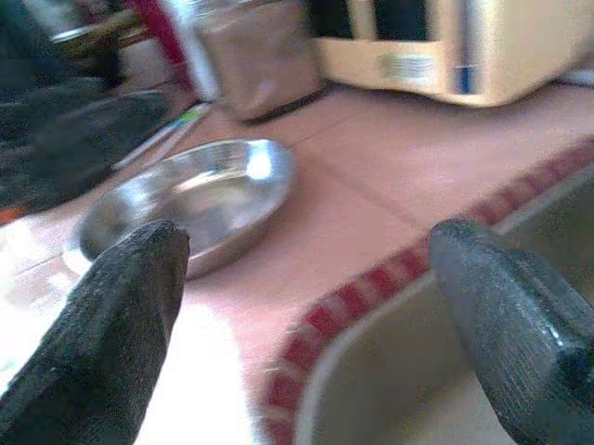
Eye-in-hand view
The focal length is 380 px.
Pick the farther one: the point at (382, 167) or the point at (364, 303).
the point at (382, 167)
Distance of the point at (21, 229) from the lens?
398 millimeters
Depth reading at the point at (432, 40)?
284 millimeters
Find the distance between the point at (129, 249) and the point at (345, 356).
133 millimeters
